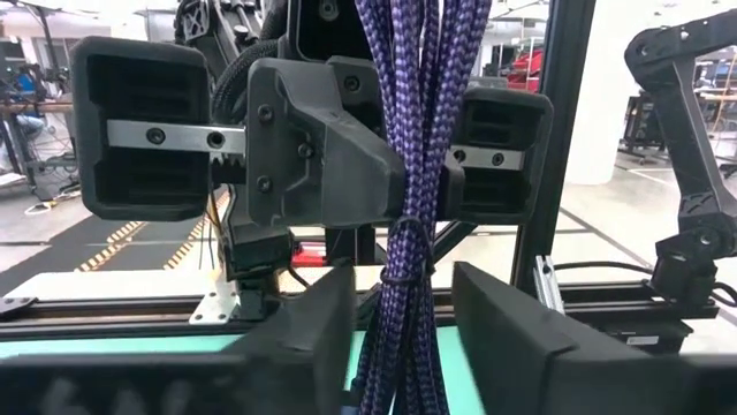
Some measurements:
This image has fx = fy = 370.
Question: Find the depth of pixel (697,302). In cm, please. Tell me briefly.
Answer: Pixel (697,302) is at a depth of 51.0 centimeters.

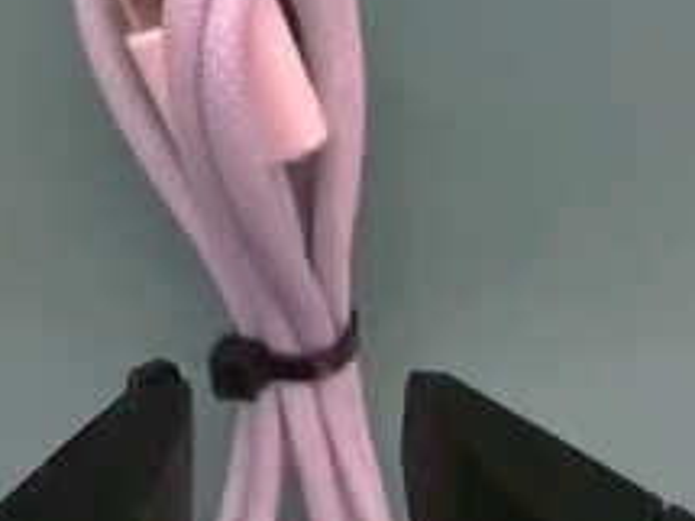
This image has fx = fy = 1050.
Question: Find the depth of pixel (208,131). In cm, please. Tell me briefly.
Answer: Pixel (208,131) is at a depth of 10.1 centimeters.

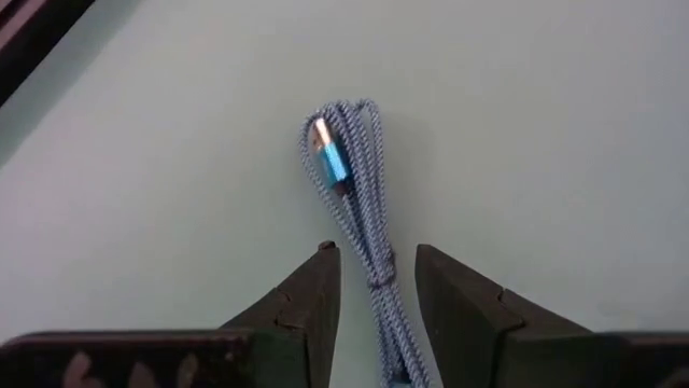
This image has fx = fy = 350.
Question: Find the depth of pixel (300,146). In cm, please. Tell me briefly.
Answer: Pixel (300,146) is at a depth of 16.6 centimeters.

